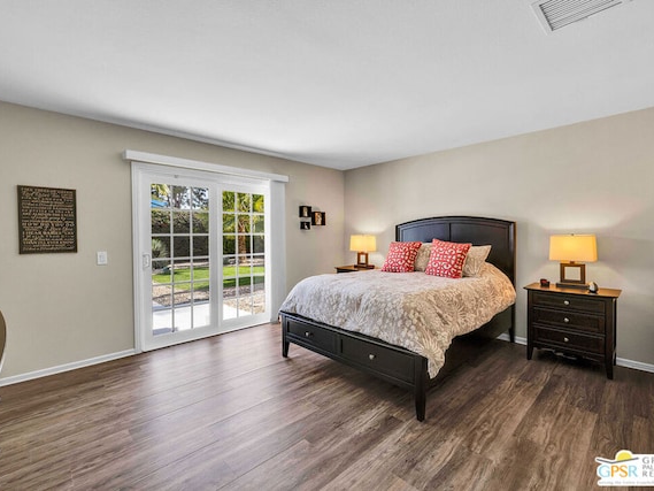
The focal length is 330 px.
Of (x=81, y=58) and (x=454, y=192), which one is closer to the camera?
(x=81, y=58)

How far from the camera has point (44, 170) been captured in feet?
9.90

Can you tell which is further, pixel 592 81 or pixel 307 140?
pixel 307 140

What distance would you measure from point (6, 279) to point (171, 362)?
1.52 m

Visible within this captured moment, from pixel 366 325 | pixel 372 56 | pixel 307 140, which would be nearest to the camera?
pixel 372 56

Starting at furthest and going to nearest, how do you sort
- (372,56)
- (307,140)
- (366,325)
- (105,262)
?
(307,140) → (105,262) → (366,325) → (372,56)

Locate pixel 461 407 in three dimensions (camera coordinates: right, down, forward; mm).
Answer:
(981, 1180, 2417)

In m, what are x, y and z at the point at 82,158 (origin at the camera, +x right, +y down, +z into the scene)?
(-2.31, -0.83, 3.21)

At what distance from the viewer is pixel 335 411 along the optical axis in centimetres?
241

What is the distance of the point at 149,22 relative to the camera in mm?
1814

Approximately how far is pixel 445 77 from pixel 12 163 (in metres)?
3.58

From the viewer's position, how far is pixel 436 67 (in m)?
2.28

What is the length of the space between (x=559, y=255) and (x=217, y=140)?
3.82 m

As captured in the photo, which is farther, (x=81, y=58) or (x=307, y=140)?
(x=307, y=140)

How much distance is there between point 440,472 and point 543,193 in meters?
3.04

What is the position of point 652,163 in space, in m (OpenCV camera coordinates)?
(2.91, -0.73, 2.94)

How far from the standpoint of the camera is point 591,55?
2.11 metres

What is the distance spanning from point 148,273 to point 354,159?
3076 mm

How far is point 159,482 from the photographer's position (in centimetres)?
175

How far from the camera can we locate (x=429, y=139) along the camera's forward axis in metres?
3.94

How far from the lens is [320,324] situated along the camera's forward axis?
10.0 ft

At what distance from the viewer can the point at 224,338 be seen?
13.5 ft

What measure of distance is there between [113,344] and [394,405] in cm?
284
